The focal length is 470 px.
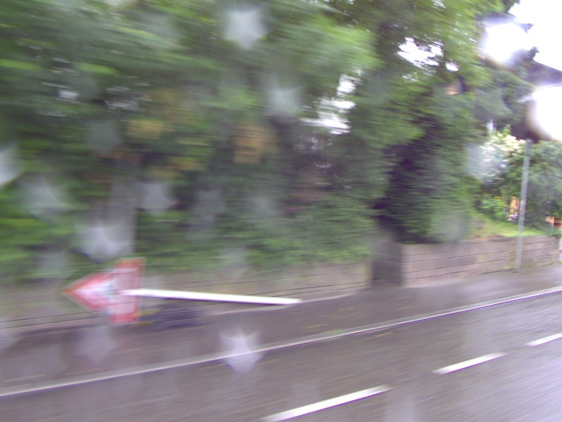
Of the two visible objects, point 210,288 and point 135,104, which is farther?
point 210,288

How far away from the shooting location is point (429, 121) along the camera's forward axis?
30.0 feet

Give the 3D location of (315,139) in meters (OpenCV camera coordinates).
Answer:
(0.60, -1.20, 8.31)

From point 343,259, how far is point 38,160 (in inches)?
205

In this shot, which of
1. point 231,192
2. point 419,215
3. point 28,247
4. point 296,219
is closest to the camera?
point 28,247

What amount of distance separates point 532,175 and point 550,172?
502mm

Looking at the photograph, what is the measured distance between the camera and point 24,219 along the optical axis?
5015 millimetres

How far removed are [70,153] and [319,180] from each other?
3784 mm

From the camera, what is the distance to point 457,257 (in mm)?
10727

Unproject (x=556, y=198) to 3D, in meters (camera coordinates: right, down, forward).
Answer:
(7.58, -0.34, 13.59)

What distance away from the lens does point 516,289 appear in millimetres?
9460

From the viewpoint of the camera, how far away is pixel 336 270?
827 cm

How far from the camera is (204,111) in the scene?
536 cm

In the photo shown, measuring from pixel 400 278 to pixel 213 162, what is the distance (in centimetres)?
493

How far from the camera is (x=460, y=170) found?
32.8 ft

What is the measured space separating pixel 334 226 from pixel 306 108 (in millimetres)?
2377

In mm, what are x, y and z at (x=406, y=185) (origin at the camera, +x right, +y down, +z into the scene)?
(2499, -495, 9679)

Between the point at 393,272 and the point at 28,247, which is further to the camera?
the point at 393,272

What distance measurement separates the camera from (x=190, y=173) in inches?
244

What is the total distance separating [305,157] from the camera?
798 centimetres

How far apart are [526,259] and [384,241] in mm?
5434

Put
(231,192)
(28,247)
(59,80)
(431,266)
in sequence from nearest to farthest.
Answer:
(59,80)
(28,247)
(231,192)
(431,266)

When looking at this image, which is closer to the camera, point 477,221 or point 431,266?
point 431,266
